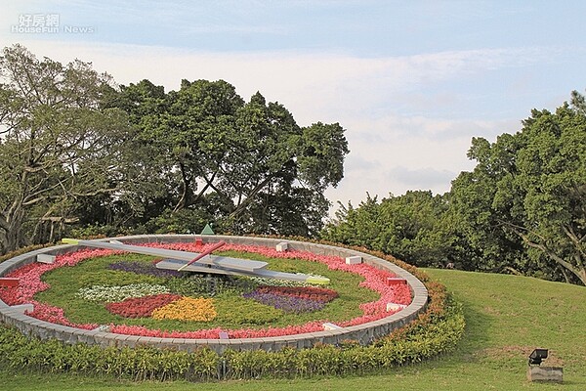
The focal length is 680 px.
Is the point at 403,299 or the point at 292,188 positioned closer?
the point at 403,299

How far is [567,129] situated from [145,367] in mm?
14148

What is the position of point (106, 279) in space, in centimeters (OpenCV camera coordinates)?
(-310, 139, 1126)

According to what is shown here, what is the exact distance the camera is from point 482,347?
9.81m

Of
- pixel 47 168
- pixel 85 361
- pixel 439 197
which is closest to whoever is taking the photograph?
pixel 85 361

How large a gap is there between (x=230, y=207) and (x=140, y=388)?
48.9ft

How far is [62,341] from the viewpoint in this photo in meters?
8.06

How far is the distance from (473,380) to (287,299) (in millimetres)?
3418

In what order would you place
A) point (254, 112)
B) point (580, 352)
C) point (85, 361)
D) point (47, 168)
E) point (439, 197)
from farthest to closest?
point (439, 197) > point (254, 112) > point (47, 168) > point (580, 352) > point (85, 361)

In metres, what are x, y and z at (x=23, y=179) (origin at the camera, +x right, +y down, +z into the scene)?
(-6.54, -0.39, 16.44)

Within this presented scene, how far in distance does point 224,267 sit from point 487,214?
36.4ft

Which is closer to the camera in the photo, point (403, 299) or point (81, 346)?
point (81, 346)

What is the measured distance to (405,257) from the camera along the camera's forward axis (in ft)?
58.3

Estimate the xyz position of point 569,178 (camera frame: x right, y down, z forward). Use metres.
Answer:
(7.05, -0.44, 17.22)

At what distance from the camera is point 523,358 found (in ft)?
30.8

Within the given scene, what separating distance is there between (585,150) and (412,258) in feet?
16.9

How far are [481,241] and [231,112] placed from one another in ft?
28.3

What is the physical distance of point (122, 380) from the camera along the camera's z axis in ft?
24.3

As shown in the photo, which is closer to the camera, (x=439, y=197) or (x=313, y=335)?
(x=313, y=335)

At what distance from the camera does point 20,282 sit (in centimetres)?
1077

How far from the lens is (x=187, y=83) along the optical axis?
21.5 metres

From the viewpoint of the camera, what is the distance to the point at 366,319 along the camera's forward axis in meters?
9.35

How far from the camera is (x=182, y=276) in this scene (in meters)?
11.6
